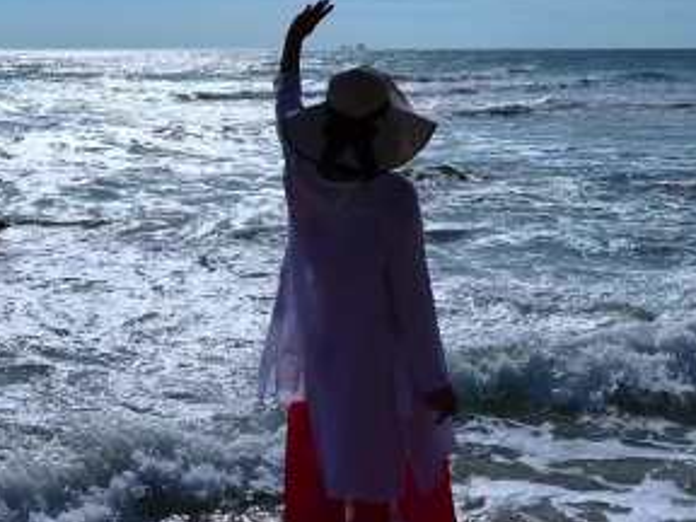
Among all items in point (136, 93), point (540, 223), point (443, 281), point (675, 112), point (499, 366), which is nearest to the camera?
point (499, 366)

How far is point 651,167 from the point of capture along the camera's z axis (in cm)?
2265

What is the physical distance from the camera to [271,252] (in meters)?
13.7

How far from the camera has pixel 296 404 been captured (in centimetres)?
404

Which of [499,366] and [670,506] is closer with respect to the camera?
[670,506]

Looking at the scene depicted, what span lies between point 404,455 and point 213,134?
1093 inches

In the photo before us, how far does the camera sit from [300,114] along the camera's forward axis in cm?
364

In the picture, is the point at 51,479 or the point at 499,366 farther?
the point at 499,366

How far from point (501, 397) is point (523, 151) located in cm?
1867

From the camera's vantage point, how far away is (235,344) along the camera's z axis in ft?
31.1

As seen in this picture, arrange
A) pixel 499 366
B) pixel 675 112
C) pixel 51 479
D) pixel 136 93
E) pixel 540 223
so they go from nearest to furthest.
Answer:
pixel 51 479, pixel 499 366, pixel 540 223, pixel 675 112, pixel 136 93

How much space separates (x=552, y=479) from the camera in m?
6.94

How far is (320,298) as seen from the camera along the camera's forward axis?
12.3ft

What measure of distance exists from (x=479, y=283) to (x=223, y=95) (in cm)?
4148

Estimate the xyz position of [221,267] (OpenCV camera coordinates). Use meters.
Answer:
(-1.41, 0.07, 12.81)

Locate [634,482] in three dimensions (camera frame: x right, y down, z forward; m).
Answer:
(1.65, 1.27, 6.94)

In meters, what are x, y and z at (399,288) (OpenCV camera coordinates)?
(0.16, 0.09, 3.70)

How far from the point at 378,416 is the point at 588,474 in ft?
11.8

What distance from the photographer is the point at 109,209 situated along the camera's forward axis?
17.1 metres

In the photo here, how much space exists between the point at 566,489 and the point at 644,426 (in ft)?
4.74

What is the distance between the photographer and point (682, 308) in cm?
1064

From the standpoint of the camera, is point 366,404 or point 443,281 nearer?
point 366,404

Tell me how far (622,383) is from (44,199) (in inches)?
466
